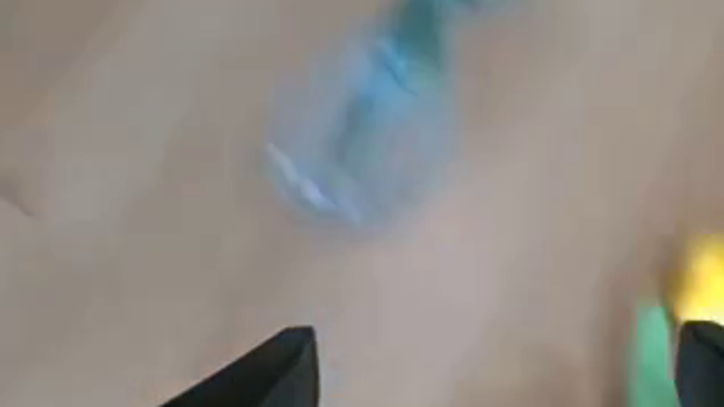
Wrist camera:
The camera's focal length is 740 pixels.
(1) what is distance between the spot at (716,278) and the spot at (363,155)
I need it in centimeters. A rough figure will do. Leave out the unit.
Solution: 17
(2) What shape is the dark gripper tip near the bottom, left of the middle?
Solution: It looks like a dark wedge with a slanted edge.
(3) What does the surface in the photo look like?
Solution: A plain beige or light brown surface
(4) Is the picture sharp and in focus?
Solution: No, it's blurry
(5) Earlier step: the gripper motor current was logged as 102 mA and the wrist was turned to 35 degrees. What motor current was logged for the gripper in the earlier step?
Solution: The gripper motor current was logged as 102 mA.
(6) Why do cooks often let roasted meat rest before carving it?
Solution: Resting helps the meat keep more of its juices when it is cut.
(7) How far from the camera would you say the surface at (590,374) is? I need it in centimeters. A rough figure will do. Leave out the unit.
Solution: 31
